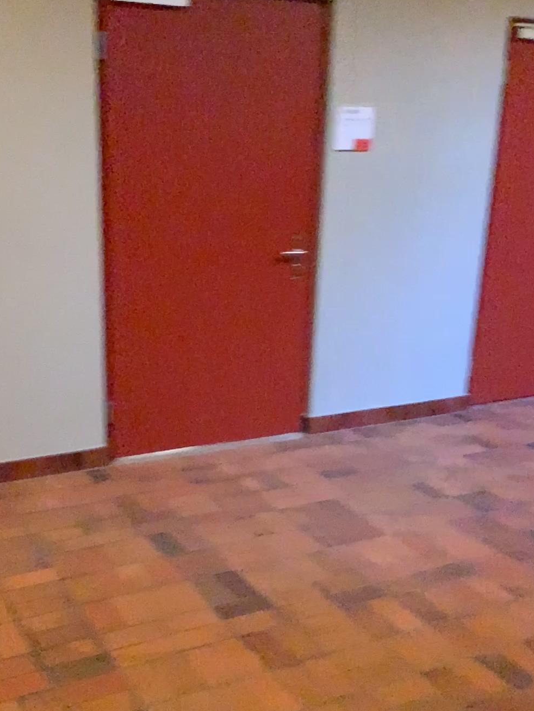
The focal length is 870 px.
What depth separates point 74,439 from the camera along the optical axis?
4.16m

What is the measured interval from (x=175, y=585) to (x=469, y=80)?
3076 millimetres

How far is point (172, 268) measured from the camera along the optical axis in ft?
13.8

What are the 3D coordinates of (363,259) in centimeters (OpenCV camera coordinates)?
(52, -51, 472)

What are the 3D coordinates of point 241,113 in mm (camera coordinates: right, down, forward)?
(-125, -1152, 4201)

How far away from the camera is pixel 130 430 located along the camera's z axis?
14.2 ft

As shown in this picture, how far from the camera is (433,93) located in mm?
4613

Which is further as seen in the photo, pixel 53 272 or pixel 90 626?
pixel 53 272

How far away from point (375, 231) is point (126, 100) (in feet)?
4.98

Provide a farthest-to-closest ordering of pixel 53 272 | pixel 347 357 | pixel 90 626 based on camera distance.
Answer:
pixel 347 357, pixel 53 272, pixel 90 626

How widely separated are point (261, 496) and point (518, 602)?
4.10ft

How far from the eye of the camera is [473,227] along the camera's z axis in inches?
191

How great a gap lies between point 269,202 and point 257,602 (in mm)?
2150

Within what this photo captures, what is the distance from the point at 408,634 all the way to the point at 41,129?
2.52 metres

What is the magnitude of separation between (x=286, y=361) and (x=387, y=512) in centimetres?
118

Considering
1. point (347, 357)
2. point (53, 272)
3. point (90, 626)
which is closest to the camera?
point (90, 626)

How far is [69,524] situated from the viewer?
11.5ft

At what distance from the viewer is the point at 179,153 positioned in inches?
162

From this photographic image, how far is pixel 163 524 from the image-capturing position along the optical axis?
355 cm

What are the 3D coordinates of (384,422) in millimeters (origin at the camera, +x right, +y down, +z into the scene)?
(652, 378, 4865)

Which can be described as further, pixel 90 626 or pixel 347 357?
pixel 347 357

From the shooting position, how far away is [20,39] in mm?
3591
